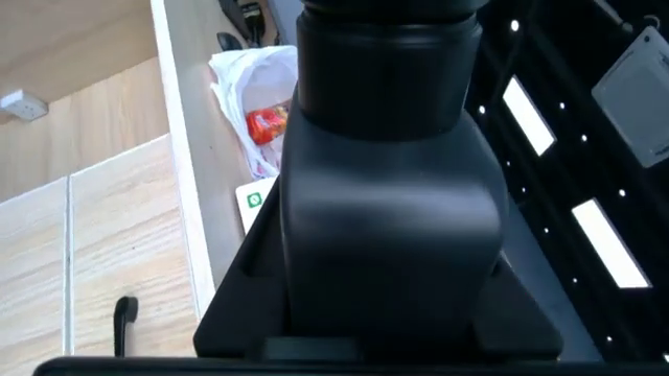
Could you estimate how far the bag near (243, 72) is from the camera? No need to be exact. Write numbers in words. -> five hundred fifty-five millimetres
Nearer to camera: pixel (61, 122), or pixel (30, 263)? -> pixel (30, 263)
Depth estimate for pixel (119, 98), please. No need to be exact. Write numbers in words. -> one thousand two hundred fifteen millimetres
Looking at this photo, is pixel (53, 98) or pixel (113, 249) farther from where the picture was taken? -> pixel (53, 98)
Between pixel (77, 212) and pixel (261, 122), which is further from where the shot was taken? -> pixel (261, 122)
